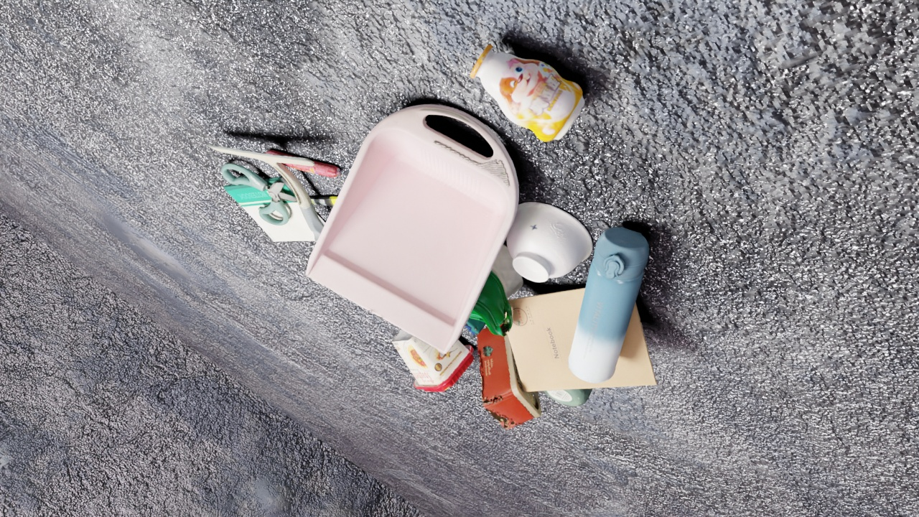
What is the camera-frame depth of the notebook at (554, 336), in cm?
93.0
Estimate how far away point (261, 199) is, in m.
1.199
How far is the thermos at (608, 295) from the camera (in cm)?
81.5
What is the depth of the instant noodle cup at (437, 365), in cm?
127.7
